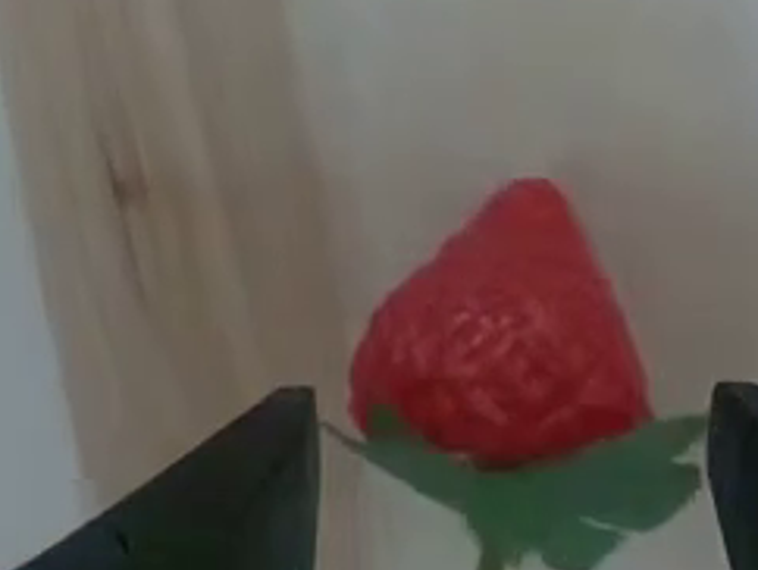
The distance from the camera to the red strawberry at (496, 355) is 0.100 m.
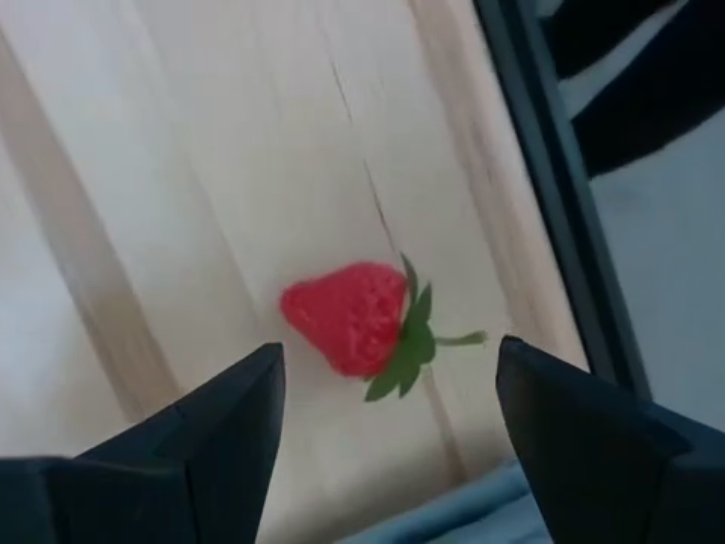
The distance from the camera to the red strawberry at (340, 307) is 0.136 m.
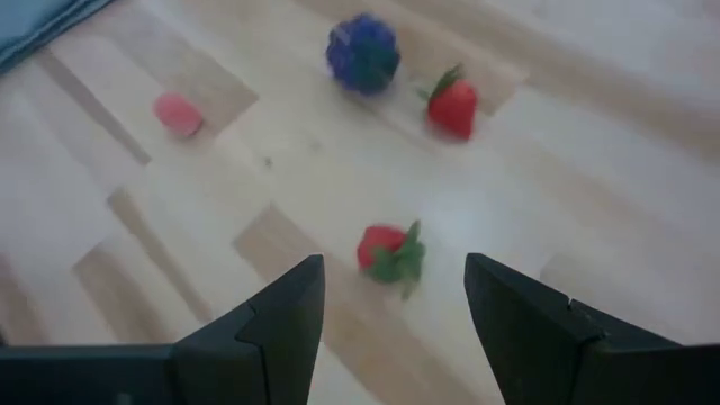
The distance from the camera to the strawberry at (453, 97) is 0.222 m.
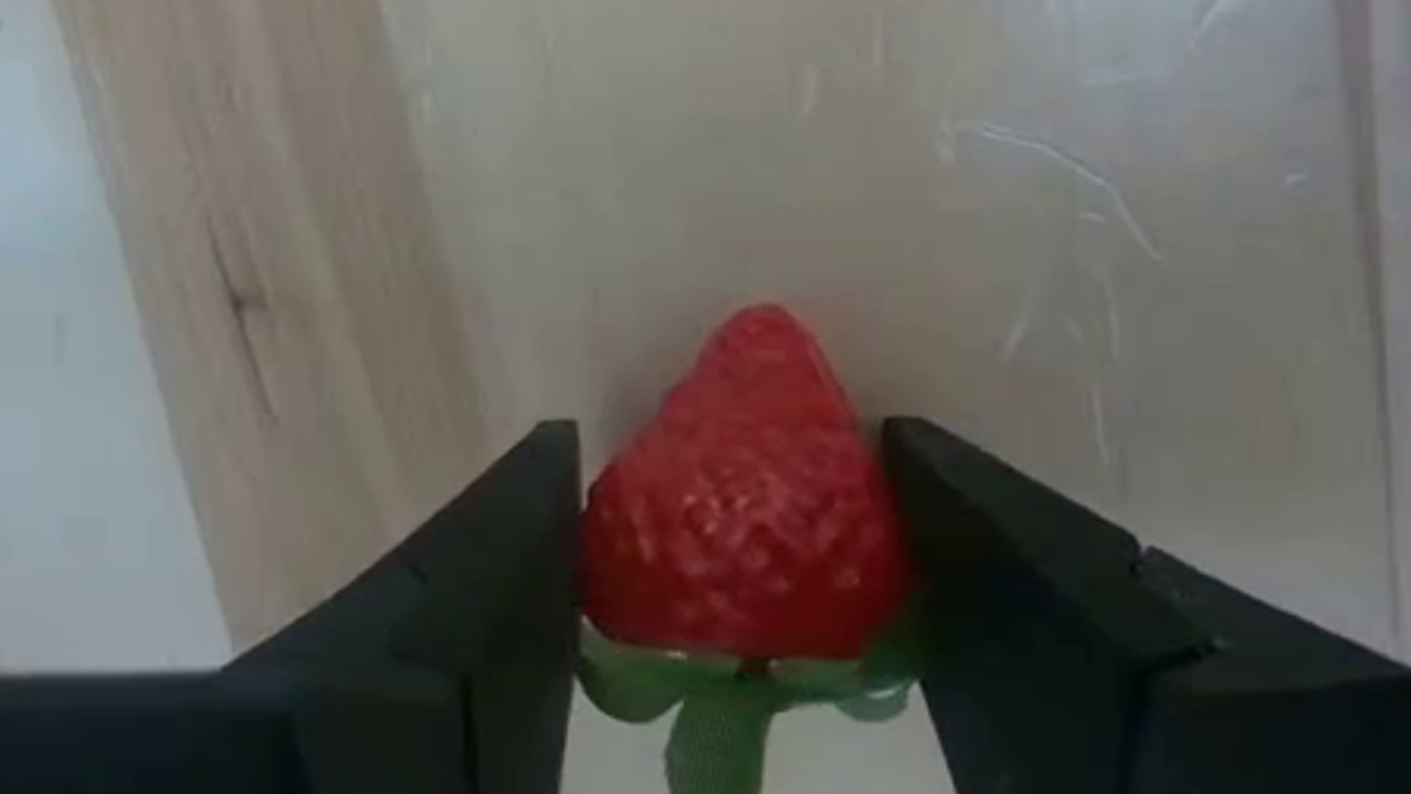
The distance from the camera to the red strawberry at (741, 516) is 0.086 m.
